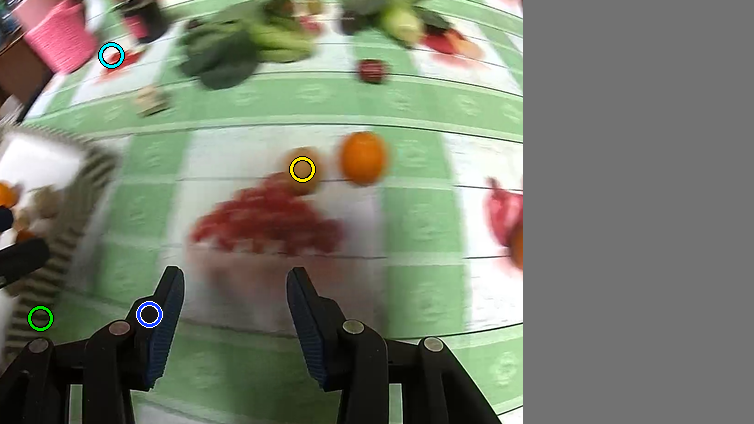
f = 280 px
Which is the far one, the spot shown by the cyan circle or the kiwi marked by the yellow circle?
Of the spot shown by the cyan circle and the kiwi marked by the yellow circle, the more distant from the viewpoint is the spot shown by the cyan circle.
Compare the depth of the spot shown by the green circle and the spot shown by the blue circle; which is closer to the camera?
Comparing how far the spot shown by the green circle and the spot shown by the blue circle are from the camera, the nearer is the spot shown by the blue circle.
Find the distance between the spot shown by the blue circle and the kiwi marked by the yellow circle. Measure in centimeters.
The spot shown by the blue circle and the kiwi marked by the yellow circle are 11.0 centimeters apart.
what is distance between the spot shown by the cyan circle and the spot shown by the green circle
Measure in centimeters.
The estimated distance from the spot shown by the green circle to the spot shown by the cyan circle is 33.6 centimeters.
